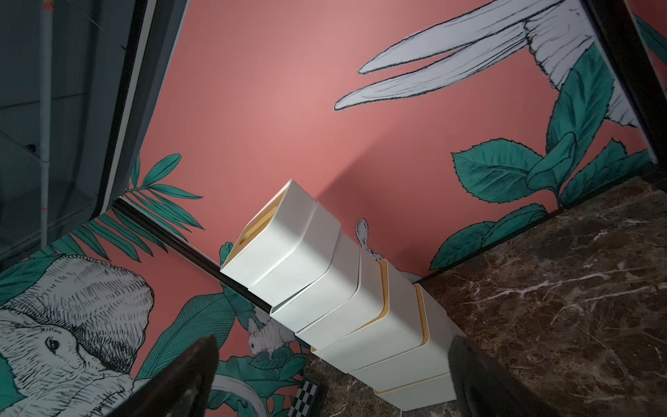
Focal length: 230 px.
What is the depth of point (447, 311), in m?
0.61
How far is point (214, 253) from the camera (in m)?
0.94
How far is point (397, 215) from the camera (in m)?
0.68
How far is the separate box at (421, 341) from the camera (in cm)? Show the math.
Physical size ≈ 19.5 cm
Endpoints: (387, 390), (444, 309)
Apparent size = √((444 - 387)² + (390 - 309)²) = 99 px
Distance from the camera = focal length · physical size / apparent size = 230 · 19.5 / 99 = 45.3 cm
